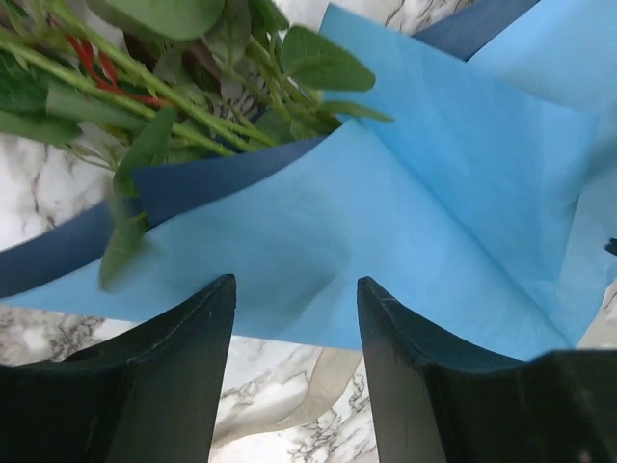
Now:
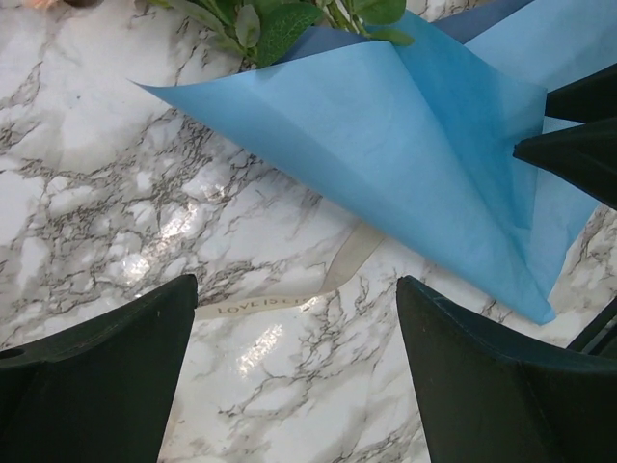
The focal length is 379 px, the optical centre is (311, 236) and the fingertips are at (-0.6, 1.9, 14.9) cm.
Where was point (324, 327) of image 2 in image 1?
[316, 434]
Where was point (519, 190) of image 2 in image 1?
[546, 245]
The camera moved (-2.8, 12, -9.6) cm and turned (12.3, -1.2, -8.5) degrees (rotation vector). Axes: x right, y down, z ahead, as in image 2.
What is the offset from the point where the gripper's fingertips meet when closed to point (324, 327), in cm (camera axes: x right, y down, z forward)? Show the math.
Match in image 1: (316, 434)
Lens distortion: small
With the camera's turn undone = (316, 434) rotated by (-12.3, 1.2, 8.5) degrees = (285, 551)
Parallax in y = 551 - 327 = 224 px
Pixels from centre = 551 - 236 = 315 px
Depth = (focal length * move down - pixels from centre * move ahead) / parallax = (379 * 12 - 315 * (-9.6)) / 224 = (4548 - (-3024)) / 224 = 7572 / 224 = 33.8 cm
Right of the camera = (x - centre x) * depth / focal length = (324 - 311) * 33.8 / 379 = 1.2 cm
Down from the camera = (y - centre y) * depth / focal length = (327 - 236) * 33.8 / 379 = 8.1 cm
Offset = (right, down, depth) - fingertips = (1.2, 8.1, 33.8) - (-0.6, 1.9, 14.9) = (1.8, 6.2, 18.9) cm
Between the fingers? no
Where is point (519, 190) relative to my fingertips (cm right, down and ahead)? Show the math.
Match in image 1: (546, 245)
Lens distortion: small
With the camera's turn undone = (546, 245) rotated by (-12.3, 1.2, 8.5) degrees = (556, 366)
Parallax in y = 366 - 190 = 176 px
Pixels from centre = 366 - 236 = 130 px
Depth = (focal length * move down - pixels from centre * move ahead) / parallax = (379 * 12 - 130 * (-9.6)) / 176 = (4548 - (-1248)) / 176 = 5796 / 176 = 32.9 cm
Right of the camera ≈ 18.2 cm
Down from the camera ≈ -4.0 cm
Offset = (right, down, depth) - fingertips = (18.2, -4.0, 32.9) - (-0.6, 1.9, 14.9) = (18.8, -5.9, 18.0) cm
Between the fingers? no
